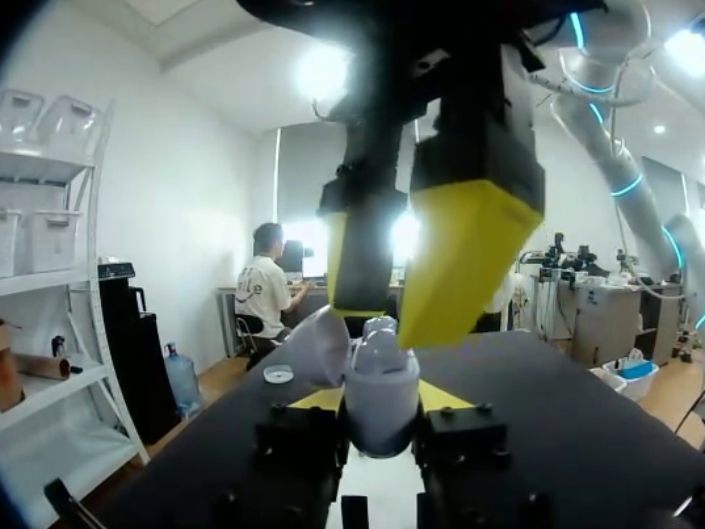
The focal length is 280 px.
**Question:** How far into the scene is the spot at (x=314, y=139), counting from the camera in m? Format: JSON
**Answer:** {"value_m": 2.9}

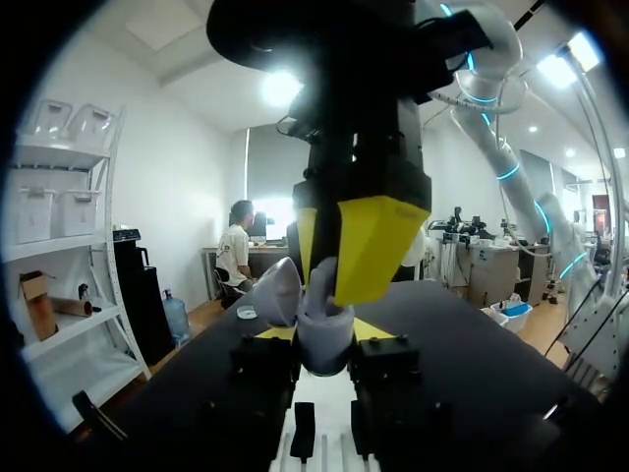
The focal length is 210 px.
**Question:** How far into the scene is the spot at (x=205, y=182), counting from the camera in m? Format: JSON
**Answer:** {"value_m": 2.3}

